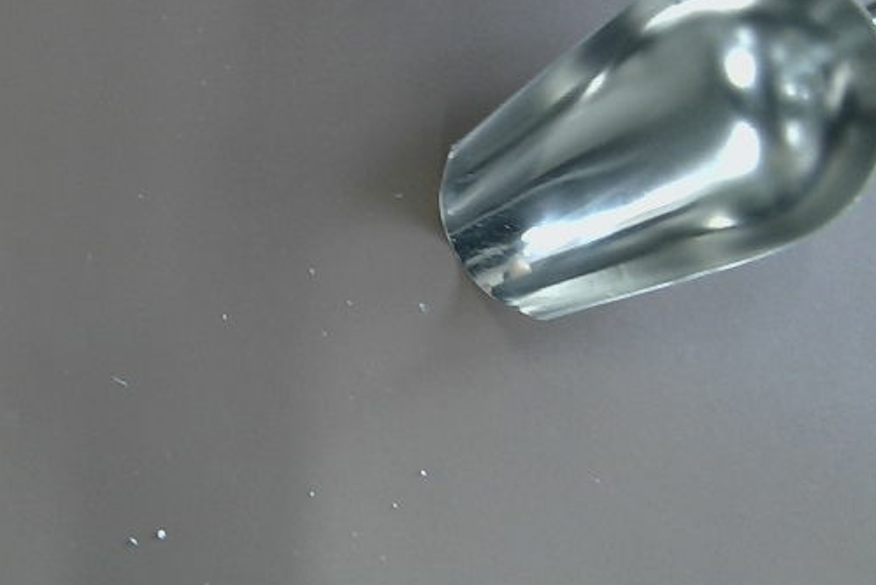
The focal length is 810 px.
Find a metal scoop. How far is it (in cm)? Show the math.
Pixel: (718, 122)
Endpoints: (606, 25), (766, 254)
Span in the image = √((766 - 606)² + (254 - 25)²) = 279 px
Real span ≈ 9.5 cm
Distance = focal length × real span / span in the image = 810 × 9.5 / 279 = 27.6 cm
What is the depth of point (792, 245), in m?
0.301
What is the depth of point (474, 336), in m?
0.306
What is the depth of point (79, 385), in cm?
31.2
